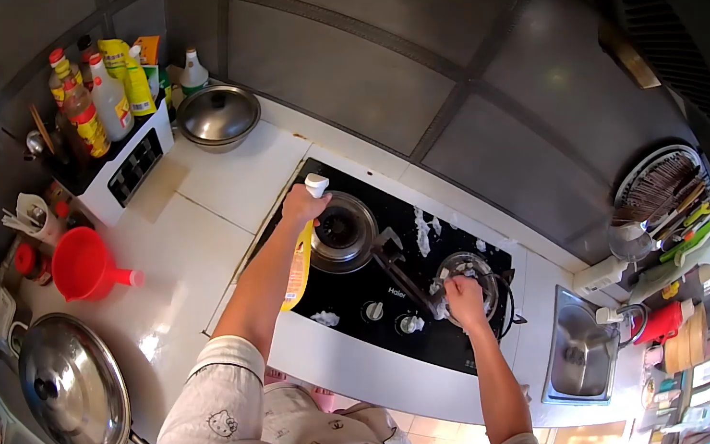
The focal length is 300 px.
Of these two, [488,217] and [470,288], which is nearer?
[470,288]

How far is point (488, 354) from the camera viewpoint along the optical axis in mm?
379

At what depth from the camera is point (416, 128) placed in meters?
0.686

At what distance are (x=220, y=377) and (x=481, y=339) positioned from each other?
1.184 feet

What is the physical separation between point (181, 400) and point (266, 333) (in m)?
0.128

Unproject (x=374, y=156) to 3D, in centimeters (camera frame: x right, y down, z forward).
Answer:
(5.9, -19.6, 86.7)

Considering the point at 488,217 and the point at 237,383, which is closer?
the point at 237,383

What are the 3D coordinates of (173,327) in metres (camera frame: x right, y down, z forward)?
(-0.385, 0.237, 0.519)

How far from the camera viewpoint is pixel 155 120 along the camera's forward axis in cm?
56.1

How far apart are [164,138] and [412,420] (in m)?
1.569

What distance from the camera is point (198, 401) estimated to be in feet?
0.615

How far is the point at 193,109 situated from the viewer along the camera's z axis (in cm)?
65.4

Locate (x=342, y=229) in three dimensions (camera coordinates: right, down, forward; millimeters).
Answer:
(-29, 19, 710)

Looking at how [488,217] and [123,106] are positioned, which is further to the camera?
[488,217]

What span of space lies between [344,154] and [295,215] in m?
0.458

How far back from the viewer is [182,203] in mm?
653

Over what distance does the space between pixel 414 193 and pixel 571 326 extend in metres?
0.981

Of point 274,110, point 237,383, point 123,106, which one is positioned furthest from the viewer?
point 274,110

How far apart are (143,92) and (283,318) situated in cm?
59.4

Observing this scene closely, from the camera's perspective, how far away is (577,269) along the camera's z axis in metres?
0.925

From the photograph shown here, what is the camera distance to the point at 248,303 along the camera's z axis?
299mm

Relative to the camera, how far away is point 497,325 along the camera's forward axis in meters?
0.730

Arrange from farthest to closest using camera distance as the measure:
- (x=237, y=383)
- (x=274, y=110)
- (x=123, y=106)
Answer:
(x=274, y=110)
(x=123, y=106)
(x=237, y=383)
